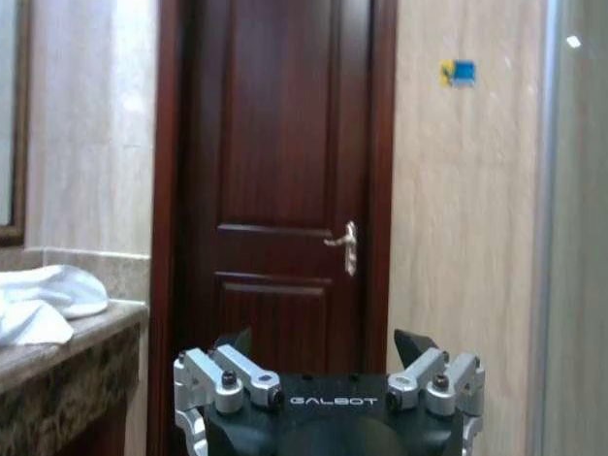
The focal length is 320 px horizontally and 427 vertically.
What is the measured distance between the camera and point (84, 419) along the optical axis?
823 millimetres

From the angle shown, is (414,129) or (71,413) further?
(414,129)

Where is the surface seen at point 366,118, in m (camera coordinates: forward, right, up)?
(1.161, 0.229, 0.301)

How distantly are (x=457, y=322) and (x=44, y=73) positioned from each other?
1.54 m

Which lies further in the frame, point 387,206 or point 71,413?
point 387,206

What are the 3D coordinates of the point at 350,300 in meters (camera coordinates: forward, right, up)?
(1.149, 0.171, -0.199)

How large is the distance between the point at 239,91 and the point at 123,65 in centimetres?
39.1

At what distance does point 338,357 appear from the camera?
1.15 metres

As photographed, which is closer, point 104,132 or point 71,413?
point 71,413

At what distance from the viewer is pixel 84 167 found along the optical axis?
1.08 m

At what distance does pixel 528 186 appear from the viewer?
3.518ft

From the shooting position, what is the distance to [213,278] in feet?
3.82

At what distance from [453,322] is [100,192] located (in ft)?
4.09

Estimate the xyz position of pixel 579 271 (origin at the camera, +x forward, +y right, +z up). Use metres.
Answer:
(0.990, 0.883, -0.103)

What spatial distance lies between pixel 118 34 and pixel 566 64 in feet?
4.94

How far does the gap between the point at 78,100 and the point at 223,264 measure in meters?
0.65

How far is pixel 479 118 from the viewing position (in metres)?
1.08

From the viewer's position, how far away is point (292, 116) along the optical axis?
118.3 cm

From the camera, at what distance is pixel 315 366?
115.1 centimetres

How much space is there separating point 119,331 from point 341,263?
724 millimetres

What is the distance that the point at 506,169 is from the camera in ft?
3.52
